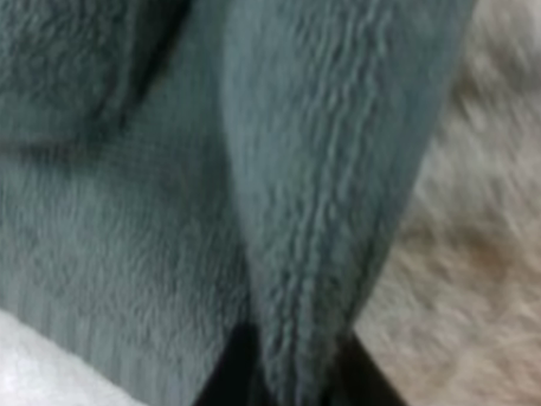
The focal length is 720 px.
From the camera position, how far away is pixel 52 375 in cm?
17.7

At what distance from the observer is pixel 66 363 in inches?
6.79

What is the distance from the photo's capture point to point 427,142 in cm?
11.2

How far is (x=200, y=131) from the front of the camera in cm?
13.5

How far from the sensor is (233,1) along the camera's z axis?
121mm

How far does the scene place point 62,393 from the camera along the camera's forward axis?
0.177 metres

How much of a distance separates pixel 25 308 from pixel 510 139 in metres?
0.116

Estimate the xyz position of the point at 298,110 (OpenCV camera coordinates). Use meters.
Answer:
(0.004, -0.014, 0.107)

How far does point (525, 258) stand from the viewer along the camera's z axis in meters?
0.129

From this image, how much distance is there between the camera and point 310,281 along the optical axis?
0.326 ft

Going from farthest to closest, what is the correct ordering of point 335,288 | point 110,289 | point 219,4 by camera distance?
point 110,289 > point 219,4 > point 335,288

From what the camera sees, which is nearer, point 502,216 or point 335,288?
point 335,288

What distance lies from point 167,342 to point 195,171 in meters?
0.038

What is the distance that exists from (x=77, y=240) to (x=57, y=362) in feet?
0.122

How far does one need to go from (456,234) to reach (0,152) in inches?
3.92

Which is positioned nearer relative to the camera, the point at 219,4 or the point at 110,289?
the point at 219,4

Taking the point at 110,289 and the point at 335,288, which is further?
the point at 110,289

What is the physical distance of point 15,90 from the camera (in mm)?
136

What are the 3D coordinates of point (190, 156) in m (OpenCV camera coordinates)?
(-0.015, -0.009, 0.138)

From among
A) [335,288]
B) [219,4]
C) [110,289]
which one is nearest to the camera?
[335,288]

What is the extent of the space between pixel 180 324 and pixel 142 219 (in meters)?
0.023

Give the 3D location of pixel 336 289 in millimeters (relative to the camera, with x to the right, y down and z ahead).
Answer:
(9, 12, 100)

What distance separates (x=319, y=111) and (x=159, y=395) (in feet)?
0.275
